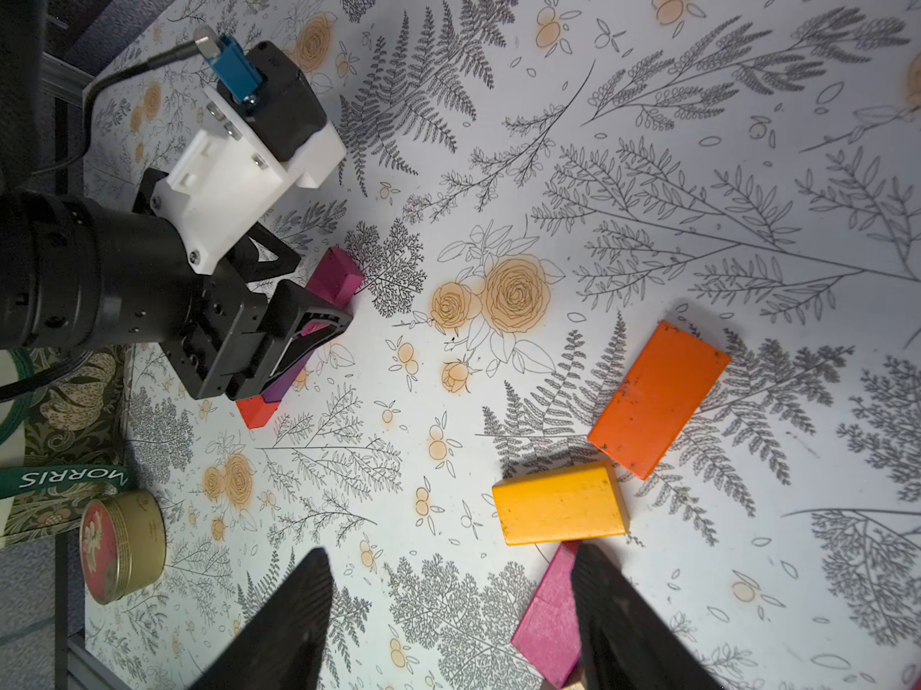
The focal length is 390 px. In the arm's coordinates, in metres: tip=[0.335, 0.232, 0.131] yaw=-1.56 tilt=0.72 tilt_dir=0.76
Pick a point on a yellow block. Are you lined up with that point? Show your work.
Yellow block: pixel (564, 504)
Spot straight below the gripper: (564, 470)
Offset right in the picture ≈ 0.000 m
Offset up in the picture ≈ -0.015 m
Picture right, in the arm's axes = (cos(yaw), sin(yaw)) = (cos(-1.56), sin(-1.56)) = (0.011, -1.000)
Picture up, in the arm's axes = (-sin(yaw), cos(yaw)) = (1.000, 0.011)
Move = offset right × picture right + offset up × picture up = 0.000 × (0.011, -1.000) + (-0.015) × (1.000, 0.011) = (-0.015, 0.000) m
New position = tip + move = (0.335, 0.232) + (-0.015, 0.000) = (0.320, 0.232) m
Length of the move = √((-0.015)² + 0.000²) = 0.015 m
Lined up (within 0.02 m)? 0.015 < 0.02, so yes
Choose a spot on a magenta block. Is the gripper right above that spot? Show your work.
Magenta block: pixel (545, 638)
Spot straight below the gripper: (564, 470)
Offset right in the picture ≈ -0.011 m
Offset up in the picture ≈ -0.078 m
Picture right, in the arm's axes = (cos(yaw), sin(yaw)) = (cos(-1.56), sin(-1.56)) = (0.011, -1.000)
Picture up, in the arm's axes = (-sin(yaw), cos(yaw)) = (1.000, 0.011)
Move = offset right × picture right + offset up × picture up = -0.011 × (0.011, -1.000) + (-0.078) × (1.000, 0.011) = (-0.078, 0.010) m
New position = tip + move = (0.335, 0.232) + (-0.078, 0.010) = (0.257, 0.242) m
Length of the move = √((-0.078)² + 0.010²) = 0.079 m
Lined up (within 0.02 m)? 0.079 ≥ 0.02, so no
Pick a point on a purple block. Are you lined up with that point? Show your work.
Purple block: pixel (338, 276)
Spot straight below the gripper: (564, 470)
Offset right in the picture ≈ -0.150 m
Offset up in the picture ≈ 0.102 m
Picture right, in the arm's axes = (cos(yaw), sin(yaw)) = (cos(-1.56), sin(-1.56)) = (0.011, -1.000)
Picture up, in the arm's axes = (-sin(yaw), cos(yaw)) = (1.000, 0.011)
Move = offset right × picture right + offset up × picture up = -0.150 × (0.011, -1.000) + 0.102 × (1.000, 0.011) = (0.100, 0.151) m
New position = tip + move = (0.335, 0.232) + (0.100, 0.151) = (0.435, 0.383) m
Length of the move = √(0.100² + 0.151²) = 0.181 m
Lined up (within 0.02 m)? 0.181 ≥ 0.02, so no
